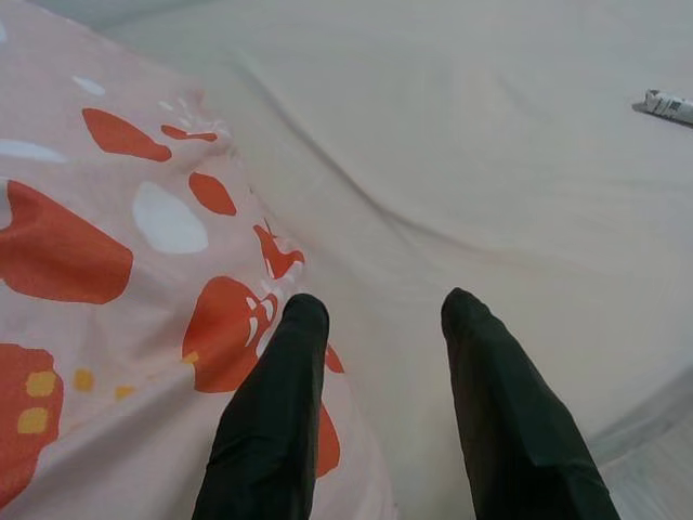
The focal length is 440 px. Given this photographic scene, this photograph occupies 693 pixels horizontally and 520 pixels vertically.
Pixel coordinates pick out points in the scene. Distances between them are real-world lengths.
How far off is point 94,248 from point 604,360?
37.0 cm

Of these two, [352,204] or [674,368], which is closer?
[674,368]

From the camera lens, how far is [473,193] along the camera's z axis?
46.7cm

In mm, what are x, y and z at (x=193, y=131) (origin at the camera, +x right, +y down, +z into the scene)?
(-129, -105, 360)

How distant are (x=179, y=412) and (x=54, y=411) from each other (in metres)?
0.047

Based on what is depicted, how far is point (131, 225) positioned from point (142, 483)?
0.387ft

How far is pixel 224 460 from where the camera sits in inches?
2.46

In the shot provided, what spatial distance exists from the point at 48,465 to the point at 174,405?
0.050m

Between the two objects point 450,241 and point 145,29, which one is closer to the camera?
point 450,241

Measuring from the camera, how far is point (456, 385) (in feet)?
0.300

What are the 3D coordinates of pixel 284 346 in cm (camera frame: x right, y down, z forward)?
(-1.2, 1.6, 8.2)

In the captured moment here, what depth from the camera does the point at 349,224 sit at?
44.8cm

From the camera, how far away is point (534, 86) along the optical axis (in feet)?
1.904

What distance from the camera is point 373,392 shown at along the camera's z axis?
1.137ft

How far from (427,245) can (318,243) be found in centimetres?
10.6

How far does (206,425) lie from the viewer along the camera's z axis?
0.195 meters

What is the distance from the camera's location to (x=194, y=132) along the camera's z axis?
0.361 meters

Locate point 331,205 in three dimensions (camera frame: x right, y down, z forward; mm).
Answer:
(-20, -58, 464)

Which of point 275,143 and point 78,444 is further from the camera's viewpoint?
point 275,143

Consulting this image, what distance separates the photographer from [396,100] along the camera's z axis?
0.570 metres

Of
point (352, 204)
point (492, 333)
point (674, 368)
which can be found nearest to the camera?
point (492, 333)

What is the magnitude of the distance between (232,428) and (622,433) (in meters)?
0.385

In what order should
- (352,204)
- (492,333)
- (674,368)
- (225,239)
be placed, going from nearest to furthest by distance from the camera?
(492,333) → (225,239) → (674,368) → (352,204)
